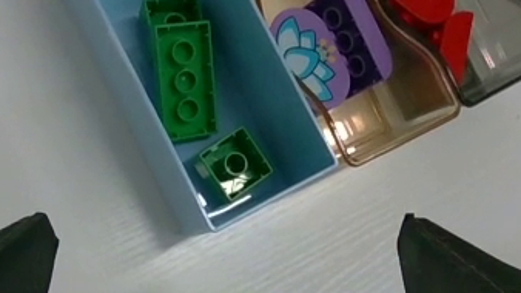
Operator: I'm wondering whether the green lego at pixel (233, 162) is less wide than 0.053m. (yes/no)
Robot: Yes
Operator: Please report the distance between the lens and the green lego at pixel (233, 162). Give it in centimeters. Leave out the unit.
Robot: 34.3
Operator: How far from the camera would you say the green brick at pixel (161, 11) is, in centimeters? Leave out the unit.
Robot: 34.6
